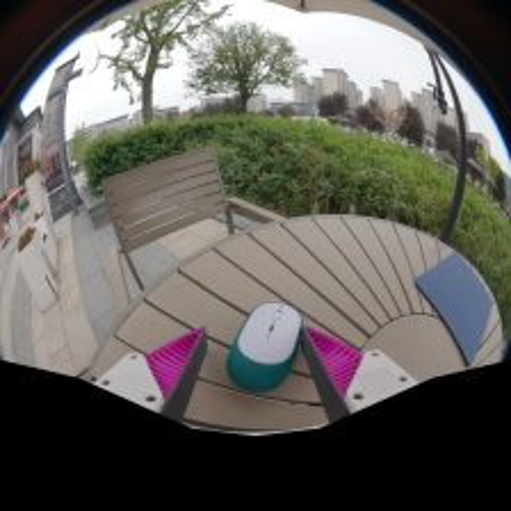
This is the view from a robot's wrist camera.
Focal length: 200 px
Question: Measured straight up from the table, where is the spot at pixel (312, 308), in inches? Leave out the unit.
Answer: 0.0

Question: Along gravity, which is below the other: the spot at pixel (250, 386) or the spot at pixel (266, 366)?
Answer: spot at pixel (250, 386)

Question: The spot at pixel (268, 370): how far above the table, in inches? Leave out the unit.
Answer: 1.7

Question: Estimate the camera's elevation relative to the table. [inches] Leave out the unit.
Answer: 7.5

